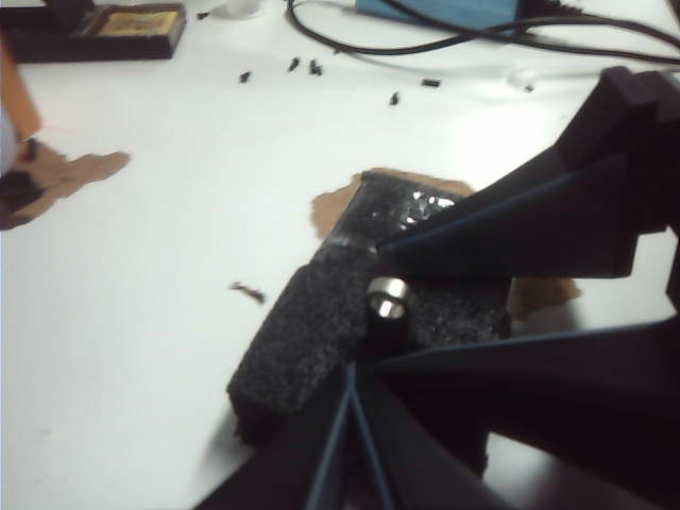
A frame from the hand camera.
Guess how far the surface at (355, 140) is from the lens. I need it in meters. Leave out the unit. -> 0.283
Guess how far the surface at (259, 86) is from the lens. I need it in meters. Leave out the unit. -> 0.322
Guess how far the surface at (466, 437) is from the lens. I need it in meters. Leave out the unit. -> 0.124
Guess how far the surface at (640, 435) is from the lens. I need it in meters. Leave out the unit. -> 0.086
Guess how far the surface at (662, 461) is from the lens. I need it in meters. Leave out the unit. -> 0.086
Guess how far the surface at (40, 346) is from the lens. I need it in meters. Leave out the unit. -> 0.181
